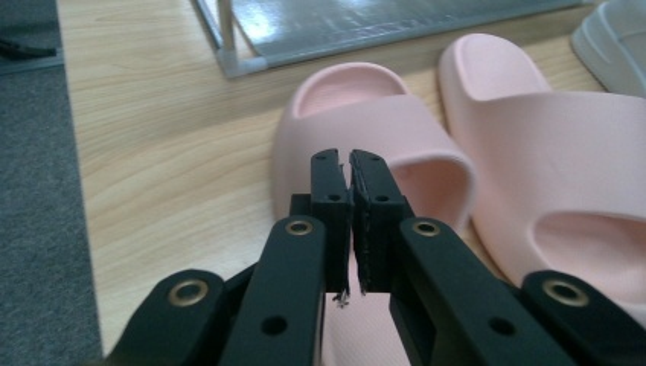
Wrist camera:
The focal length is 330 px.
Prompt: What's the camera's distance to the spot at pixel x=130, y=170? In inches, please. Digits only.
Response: 8.5

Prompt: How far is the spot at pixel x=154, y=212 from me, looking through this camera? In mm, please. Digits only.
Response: 204

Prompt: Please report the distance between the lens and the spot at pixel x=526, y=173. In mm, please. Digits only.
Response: 200

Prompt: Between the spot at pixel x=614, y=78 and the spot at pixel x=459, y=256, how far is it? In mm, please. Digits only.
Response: 380

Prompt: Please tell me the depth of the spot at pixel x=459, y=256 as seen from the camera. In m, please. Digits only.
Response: 0.067

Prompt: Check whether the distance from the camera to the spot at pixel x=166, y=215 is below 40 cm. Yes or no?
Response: yes

